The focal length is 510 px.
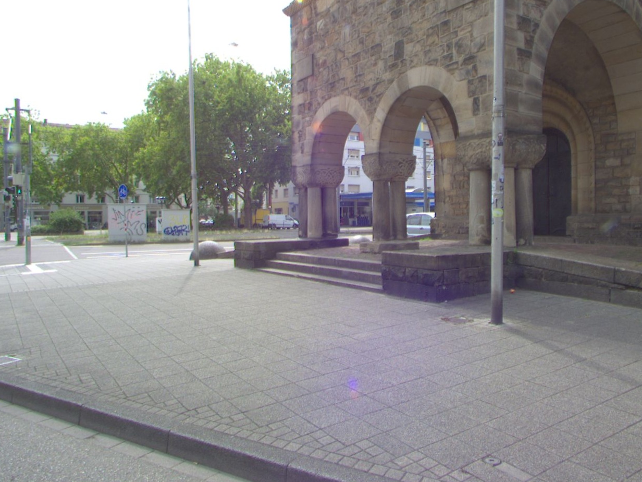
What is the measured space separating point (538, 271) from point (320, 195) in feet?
22.2

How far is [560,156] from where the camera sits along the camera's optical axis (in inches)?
557

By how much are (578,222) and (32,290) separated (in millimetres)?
12455

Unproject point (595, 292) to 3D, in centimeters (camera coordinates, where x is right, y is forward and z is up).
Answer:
(380, 705, -69)

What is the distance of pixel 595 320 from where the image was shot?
6.10 meters

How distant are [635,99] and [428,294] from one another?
7.85 meters

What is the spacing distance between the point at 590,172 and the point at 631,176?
1.03 m

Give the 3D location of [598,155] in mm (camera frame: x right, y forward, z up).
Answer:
(6749, 12271, 1994)

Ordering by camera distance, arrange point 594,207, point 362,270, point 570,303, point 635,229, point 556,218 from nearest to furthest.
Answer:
1. point 570,303
2. point 362,270
3. point 635,229
4. point 594,207
5. point 556,218

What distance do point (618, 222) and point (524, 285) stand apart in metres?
5.42

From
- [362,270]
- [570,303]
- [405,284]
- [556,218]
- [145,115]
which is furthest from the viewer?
[145,115]

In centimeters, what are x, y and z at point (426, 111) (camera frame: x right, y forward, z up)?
(228, 1096, 268)

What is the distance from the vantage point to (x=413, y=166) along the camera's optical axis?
11.3 m

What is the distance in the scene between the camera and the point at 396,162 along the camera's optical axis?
11.1 metres

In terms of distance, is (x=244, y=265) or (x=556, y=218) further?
(x=556, y=218)

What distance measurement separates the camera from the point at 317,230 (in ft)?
44.1

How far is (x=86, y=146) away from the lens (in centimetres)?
7743

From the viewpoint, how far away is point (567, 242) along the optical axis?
42.5 ft

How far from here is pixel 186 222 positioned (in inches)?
1210

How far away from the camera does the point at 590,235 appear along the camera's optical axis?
12.5 metres

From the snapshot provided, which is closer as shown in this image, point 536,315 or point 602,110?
point 536,315

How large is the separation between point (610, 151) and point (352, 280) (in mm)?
7397

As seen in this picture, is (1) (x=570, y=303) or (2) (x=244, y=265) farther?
(2) (x=244, y=265)
